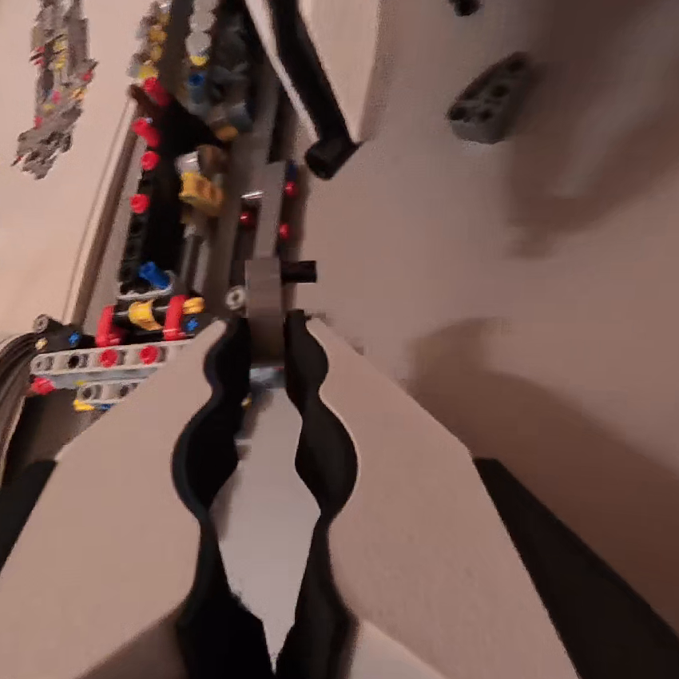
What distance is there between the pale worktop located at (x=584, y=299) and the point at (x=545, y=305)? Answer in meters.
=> 0.009
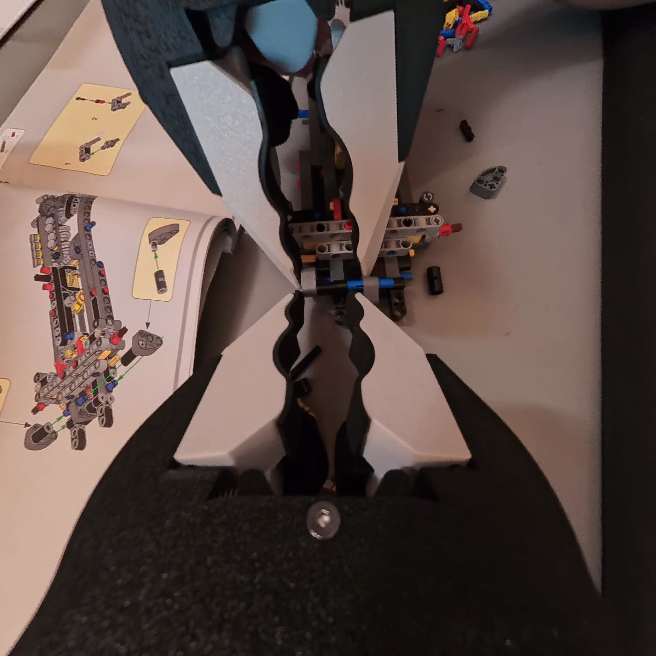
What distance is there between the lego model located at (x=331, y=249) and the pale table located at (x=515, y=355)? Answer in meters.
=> 0.121
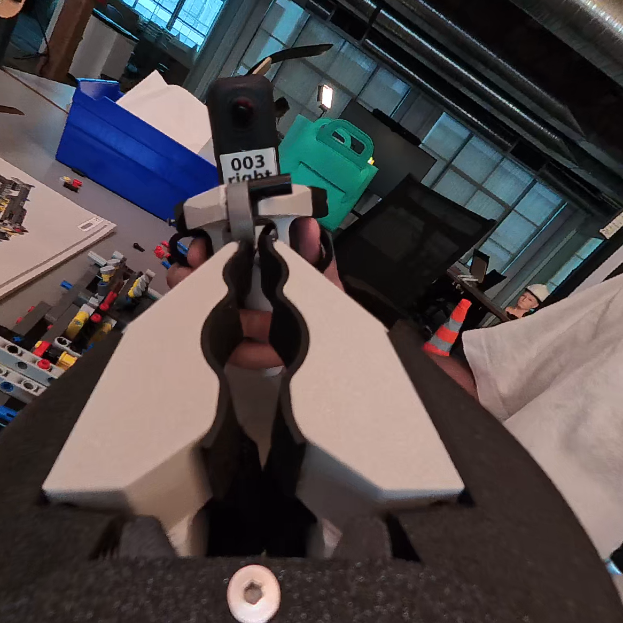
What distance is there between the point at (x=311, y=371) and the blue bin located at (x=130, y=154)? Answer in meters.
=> 0.529
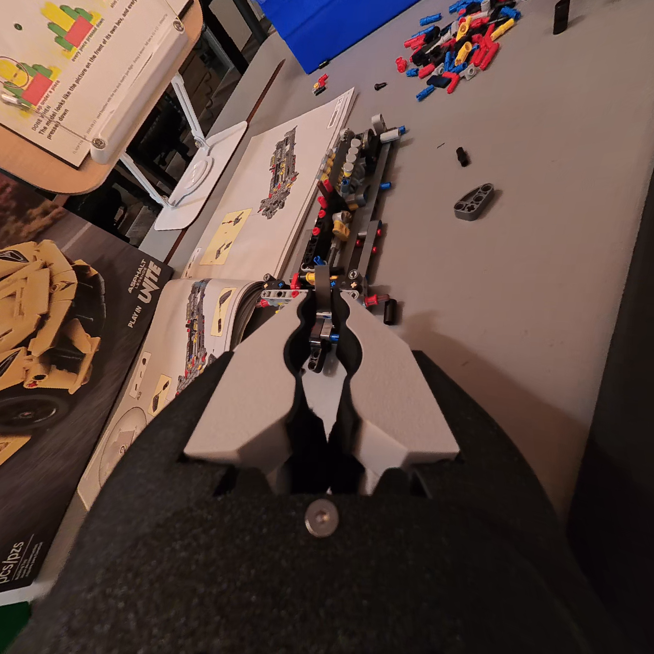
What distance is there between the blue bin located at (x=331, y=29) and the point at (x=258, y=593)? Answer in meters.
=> 0.534
